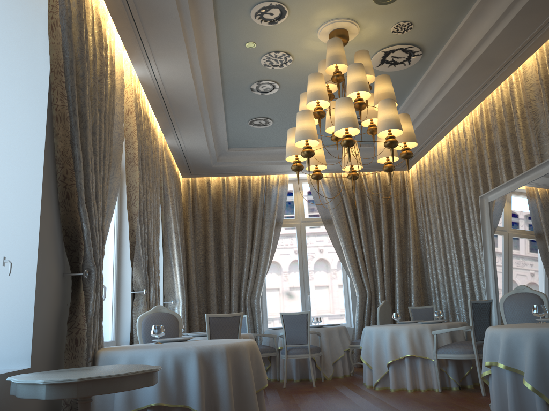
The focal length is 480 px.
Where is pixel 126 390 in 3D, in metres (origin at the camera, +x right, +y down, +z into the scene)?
(-0.78, 0.98, 2.51)

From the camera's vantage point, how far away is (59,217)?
12.5ft

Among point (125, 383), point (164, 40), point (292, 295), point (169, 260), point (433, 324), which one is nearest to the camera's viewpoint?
point (125, 383)

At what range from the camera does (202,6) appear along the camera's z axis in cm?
503

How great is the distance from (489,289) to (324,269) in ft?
33.5

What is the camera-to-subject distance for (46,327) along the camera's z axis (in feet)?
11.5

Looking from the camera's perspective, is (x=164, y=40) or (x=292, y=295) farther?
(x=292, y=295)

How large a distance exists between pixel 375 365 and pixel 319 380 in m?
1.52

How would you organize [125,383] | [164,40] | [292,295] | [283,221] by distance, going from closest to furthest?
[125,383], [164,40], [283,221], [292,295]

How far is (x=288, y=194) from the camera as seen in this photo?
684 inches

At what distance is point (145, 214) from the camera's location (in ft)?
20.6

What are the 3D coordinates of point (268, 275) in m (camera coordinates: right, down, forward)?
(-0.22, 2.46, 16.61)

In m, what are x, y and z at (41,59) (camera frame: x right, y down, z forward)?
(-1.83, -1.15, 3.74)

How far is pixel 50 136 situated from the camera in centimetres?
369

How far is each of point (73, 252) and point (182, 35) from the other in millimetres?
2670

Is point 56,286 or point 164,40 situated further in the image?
point 164,40

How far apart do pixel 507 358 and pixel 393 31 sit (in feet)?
12.7

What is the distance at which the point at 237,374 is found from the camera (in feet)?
12.5

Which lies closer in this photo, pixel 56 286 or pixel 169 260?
pixel 56 286

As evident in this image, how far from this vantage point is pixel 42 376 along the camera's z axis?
8.40ft

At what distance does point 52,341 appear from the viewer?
3587 mm

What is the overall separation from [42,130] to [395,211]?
797cm

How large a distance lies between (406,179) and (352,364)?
14.2 ft
